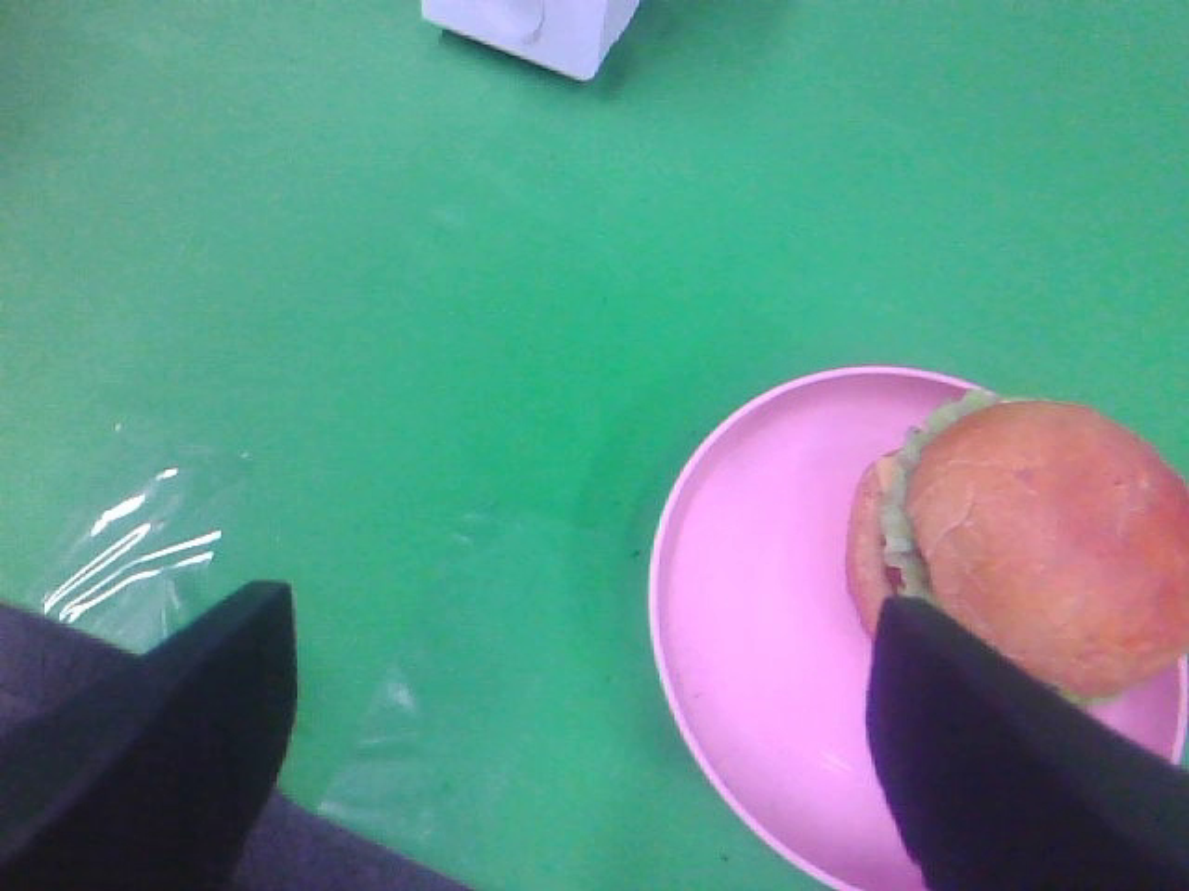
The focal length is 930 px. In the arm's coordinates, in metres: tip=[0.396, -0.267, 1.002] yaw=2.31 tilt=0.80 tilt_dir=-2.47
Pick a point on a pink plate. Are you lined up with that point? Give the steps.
Pink plate: at (762, 645)
Going straight down, the gripper lands at: (531, 780)
Gap right in the image ~ 0.089 m
Gap up in the image ~ 0.049 m
Image right, in the arm's axes = (cos(yaw), sin(yaw)) = (cos(2.31), sin(2.31)) = (-0.674, 0.739)
Image up, in the arm's axes = (-sin(yaw), cos(yaw)) = (-0.739, -0.674)
Move = gap right * image right + gap up * image up = 0.089 * (-0.674, 0.739) + 0.049 * (-0.739, -0.674) = (-0.096, 0.033) m
Goal = tip + move = (0.396, -0.267) + (-0.096, 0.033) = (0.300, -0.234) m
Length of the move = sqrt((-0.096)**2 + 0.033**2) = 0.102 m
Lined up (within 0.02 m)? 0.102 >= 0.02, so no
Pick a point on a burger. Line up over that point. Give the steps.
Burger: at (1026, 515)
Going straight down, the gripper lands at: (531, 780)
Gap right in the image ~ 0.153 m
Gap up in the image ~ 0.073 m
Image right, in the arm's axes = (cos(yaw), sin(yaw)) = (cos(2.31), sin(2.31)) = (-0.674, 0.739)
Image up, in the arm's axes = (-sin(yaw), cos(yaw)) = (-0.739, -0.674)
Move = gap right * image right + gap up * image up = 0.153 * (-0.674, 0.739) + 0.073 * (-0.739, -0.674) = (-0.157, 0.064) m
Goal = tip + move = (0.396, -0.267) + (-0.157, 0.064) = (0.239, -0.203) m
Length of the move = sqrt((-0.157)**2 + 0.064**2) = 0.170 m
Lined up already (within 0.02 m)? 0.170 >= 0.02, so no
